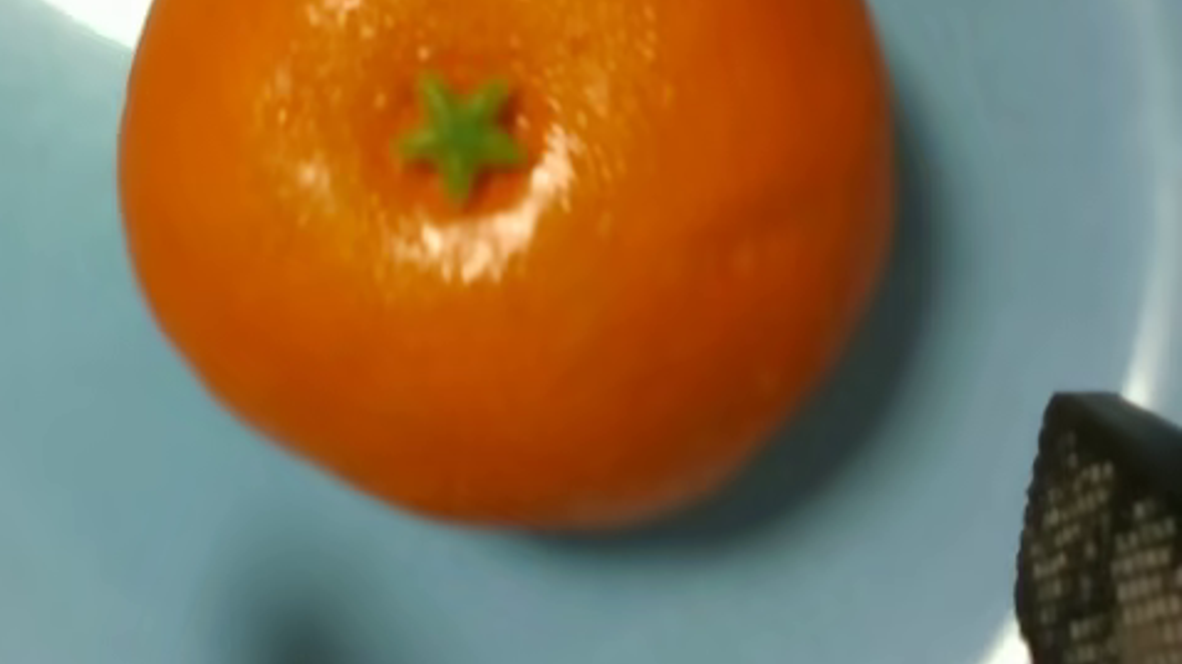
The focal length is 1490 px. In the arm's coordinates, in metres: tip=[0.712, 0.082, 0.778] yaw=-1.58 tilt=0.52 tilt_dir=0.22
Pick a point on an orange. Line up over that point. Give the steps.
Orange: at (506, 177)
Where the gripper would land: (454, 507)
Offset right in the picture ~ 0.006 m
Offset up in the picture ~ 0.028 m
Picture right, in the arm's axes = (cos(yaw), sin(yaw)) = (cos(-1.58), sin(-1.58)) = (-0.009, -1.000)
Picture up, in the arm's axes = (-sin(yaw), cos(yaw)) = (1.000, -0.009)
Move = offset right * picture right + offset up * picture up = 0.006 * (-0.009, -1.000) + 0.028 * (1.000, -0.009) = (0.028, -0.006) m
New position = tip + move = (0.712, 0.082) + (0.028, -0.006) = (0.740, 0.076) m
Length of the move = sqrt(0.028**2 + (-0.006)**2) = 0.029 m
Already lined up (within 0.02 m)? 0.029 >= 0.02, so no
